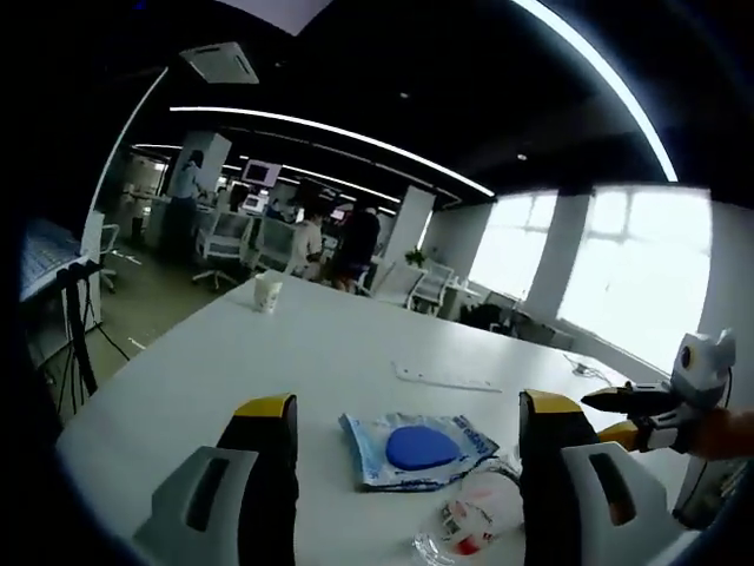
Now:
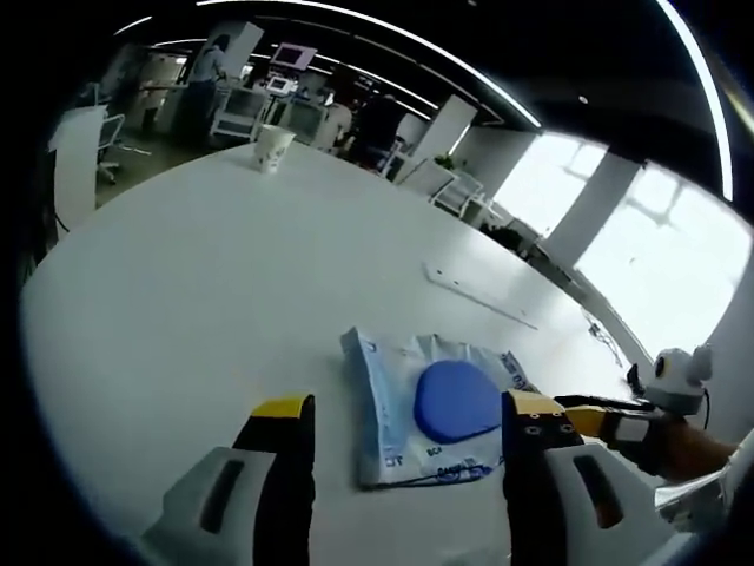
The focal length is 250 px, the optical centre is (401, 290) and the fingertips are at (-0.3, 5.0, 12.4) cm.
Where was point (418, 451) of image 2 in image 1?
[389, 472]
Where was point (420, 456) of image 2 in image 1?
[390, 475]
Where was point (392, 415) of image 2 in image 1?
[371, 454]
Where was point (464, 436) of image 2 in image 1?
[422, 466]
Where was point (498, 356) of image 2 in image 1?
[451, 419]
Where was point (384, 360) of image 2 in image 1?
[364, 429]
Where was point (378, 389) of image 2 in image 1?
[362, 443]
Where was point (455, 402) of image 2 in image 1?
[415, 448]
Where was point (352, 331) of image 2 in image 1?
[343, 415]
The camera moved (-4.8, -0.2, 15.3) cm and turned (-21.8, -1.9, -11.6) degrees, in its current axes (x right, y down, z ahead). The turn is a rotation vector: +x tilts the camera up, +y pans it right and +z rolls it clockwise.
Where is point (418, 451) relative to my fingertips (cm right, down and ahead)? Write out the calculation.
Match in image 1: (389, 472)
Lens distortion: too large to triangulate
Depth: about 13.8 cm
Right of the camera: about 1.1 cm
Down from the camera: about 10.4 cm
From the fingertips = (right, down, depth) - fingertips = (1.1, 10.4, 13.8) - (-0.3, 5.0, 12.4) = (1.4, 5.4, 1.4) cm
Between the fingers? no
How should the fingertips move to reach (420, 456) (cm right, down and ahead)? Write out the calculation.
Match in image 1: (390, 475)
Lens distortion: too large to triangulate
Depth: about 13.4 cm
Right of the camera: about 1.2 cm
Down from the camera: about 10.7 cm
From the fingertips = (right, down, depth) - fingertips = (1.2, 10.7, 13.4) - (-0.3, 5.0, 12.4) = (1.5, 5.7, 1.0) cm
Between the fingers? no
